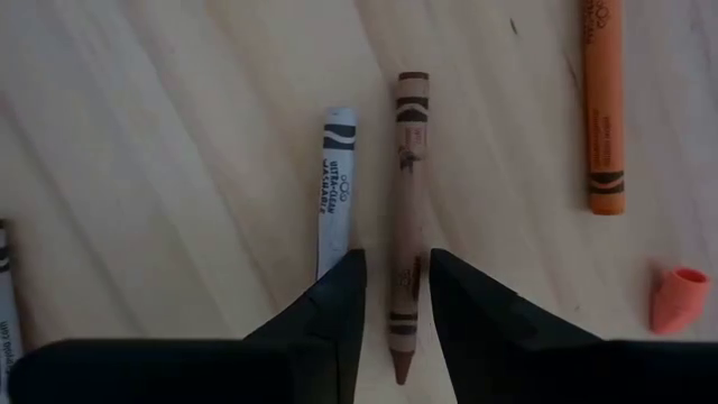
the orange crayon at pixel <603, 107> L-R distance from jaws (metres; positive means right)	0.05
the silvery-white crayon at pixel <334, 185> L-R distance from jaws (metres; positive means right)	-0.02
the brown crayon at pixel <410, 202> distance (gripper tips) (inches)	1
